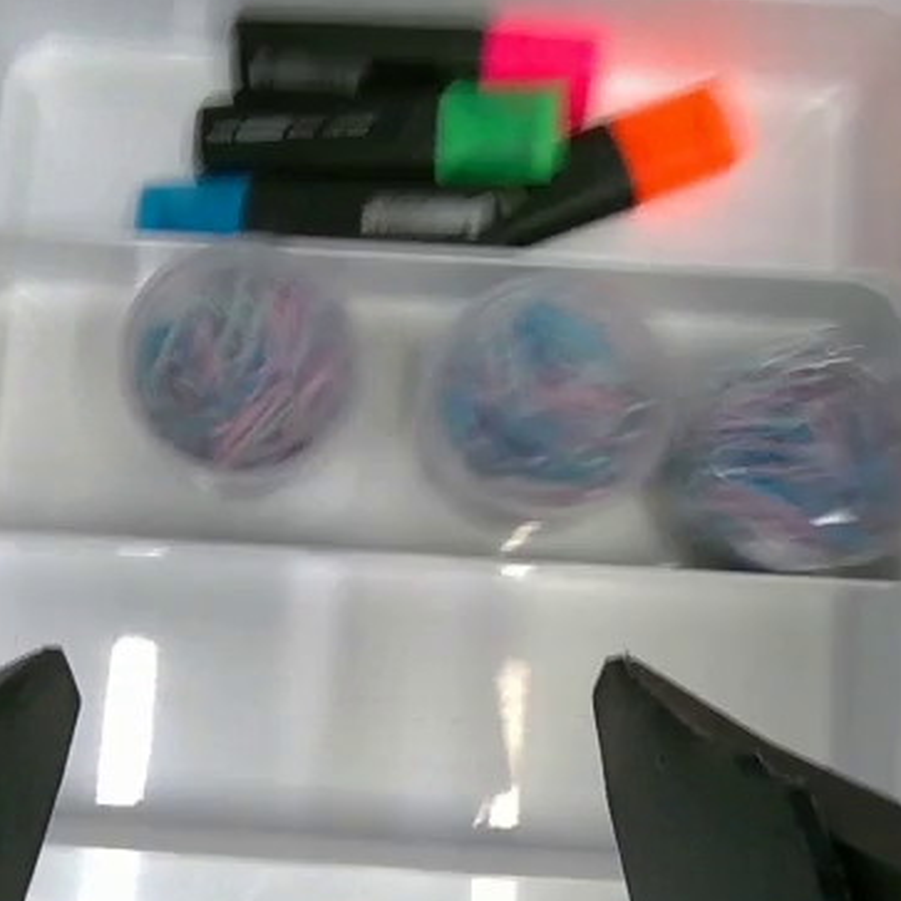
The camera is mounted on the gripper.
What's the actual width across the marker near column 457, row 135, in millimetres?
My estimate is 24 mm.
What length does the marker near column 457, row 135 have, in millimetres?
My estimate is 105 mm.
